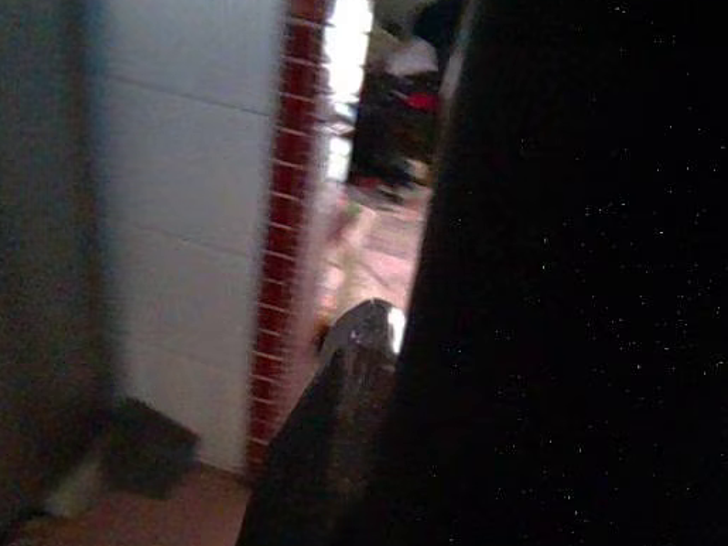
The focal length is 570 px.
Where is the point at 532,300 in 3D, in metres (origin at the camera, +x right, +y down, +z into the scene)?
(0.014, 0.002, 0.046)

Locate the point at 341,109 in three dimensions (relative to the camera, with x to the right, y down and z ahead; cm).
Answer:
(-3.4, -25.2, 88.7)

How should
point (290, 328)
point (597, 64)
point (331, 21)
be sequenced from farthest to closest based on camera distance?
point (290, 328)
point (331, 21)
point (597, 64)

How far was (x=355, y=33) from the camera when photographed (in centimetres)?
85.7

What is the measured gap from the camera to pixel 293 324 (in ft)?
3.224

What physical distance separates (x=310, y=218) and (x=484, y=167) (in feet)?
2.869

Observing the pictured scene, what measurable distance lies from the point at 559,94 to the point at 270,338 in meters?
0.984

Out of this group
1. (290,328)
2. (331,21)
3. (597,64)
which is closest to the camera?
(597,64)

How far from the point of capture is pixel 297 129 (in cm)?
87.1

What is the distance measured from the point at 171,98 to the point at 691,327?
0.970m

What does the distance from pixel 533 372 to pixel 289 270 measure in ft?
2.992

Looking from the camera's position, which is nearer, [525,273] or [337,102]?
[525,273]

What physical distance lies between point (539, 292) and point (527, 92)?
0.015 m

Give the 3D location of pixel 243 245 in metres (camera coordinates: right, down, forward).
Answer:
(-0.199, -0.046, 0.960)

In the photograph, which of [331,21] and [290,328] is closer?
[331,21]

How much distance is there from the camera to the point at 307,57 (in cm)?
83.1

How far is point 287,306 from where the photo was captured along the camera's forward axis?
97.2 cm

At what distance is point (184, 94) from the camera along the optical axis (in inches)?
35.62

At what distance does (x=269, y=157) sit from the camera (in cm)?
90.0

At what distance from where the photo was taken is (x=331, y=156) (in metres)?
0.899

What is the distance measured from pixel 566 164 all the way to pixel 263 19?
0.886 m

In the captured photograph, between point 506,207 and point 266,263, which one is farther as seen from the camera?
point 266,263

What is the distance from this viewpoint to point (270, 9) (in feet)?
2.721
